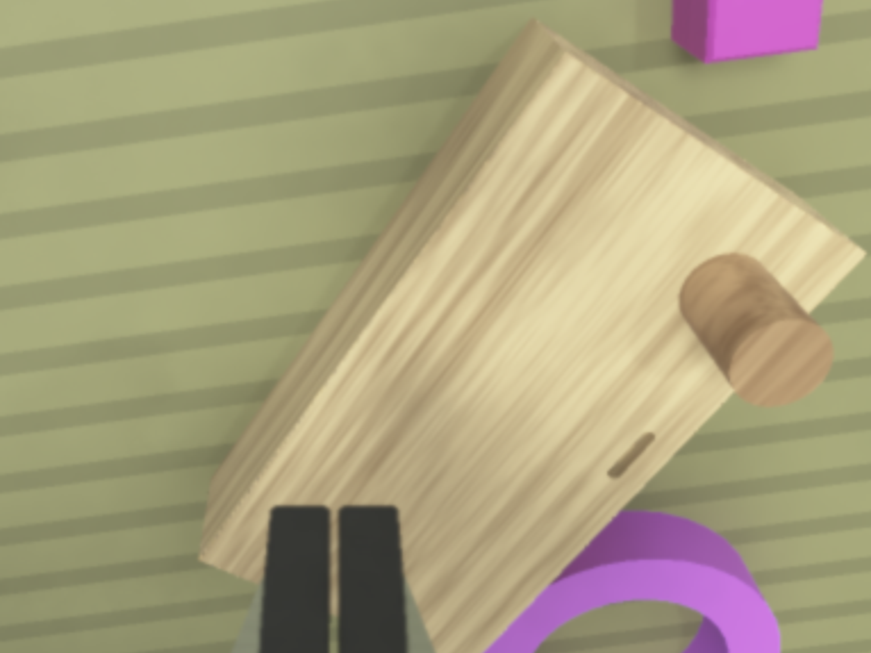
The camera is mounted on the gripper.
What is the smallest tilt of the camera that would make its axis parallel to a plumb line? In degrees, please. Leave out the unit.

32

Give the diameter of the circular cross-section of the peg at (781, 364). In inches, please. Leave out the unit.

1.0

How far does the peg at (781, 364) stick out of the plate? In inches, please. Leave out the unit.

1.4

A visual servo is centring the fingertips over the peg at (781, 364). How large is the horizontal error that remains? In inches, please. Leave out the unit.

4.2

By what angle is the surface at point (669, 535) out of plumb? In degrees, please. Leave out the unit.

0

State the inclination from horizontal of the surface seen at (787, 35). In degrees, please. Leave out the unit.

0

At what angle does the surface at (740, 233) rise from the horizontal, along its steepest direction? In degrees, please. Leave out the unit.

0

